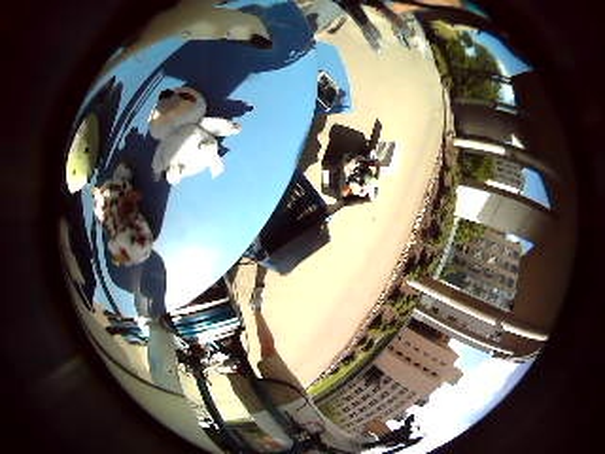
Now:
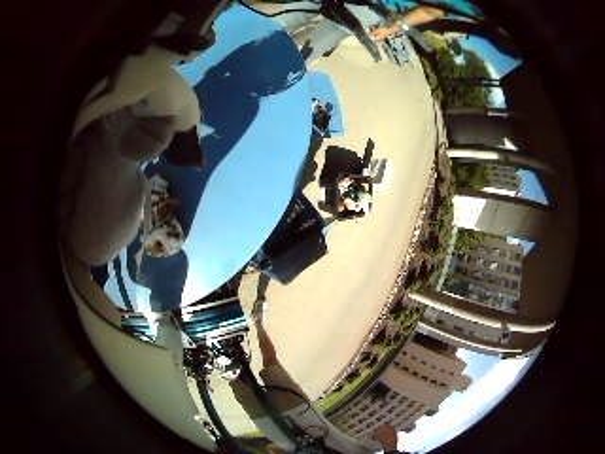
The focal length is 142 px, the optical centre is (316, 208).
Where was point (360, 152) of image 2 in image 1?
[367, 133]
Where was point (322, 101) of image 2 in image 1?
[329, 72]
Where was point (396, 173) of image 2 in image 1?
[402, 158]
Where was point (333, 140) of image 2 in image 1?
[339, 119]
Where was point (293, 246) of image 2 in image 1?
[293, 235]
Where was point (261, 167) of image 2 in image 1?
[249, 143]
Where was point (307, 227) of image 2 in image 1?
[307, 213]
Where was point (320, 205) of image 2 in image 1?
[323, 188]
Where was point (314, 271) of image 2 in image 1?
[315, 257]
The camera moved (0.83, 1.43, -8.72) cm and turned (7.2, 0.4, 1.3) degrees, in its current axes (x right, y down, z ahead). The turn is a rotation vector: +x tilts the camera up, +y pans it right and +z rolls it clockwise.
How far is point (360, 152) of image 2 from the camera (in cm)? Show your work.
In image 1: (367, 133)
Lens distortion: too large to triangulate
Estimated depth ≈ 175.7 cm
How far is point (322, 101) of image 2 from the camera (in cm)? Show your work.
In image 1: (329, 72)
Lens distortion: too large to triangulate
Estimated depth ≈ 75.6 cm
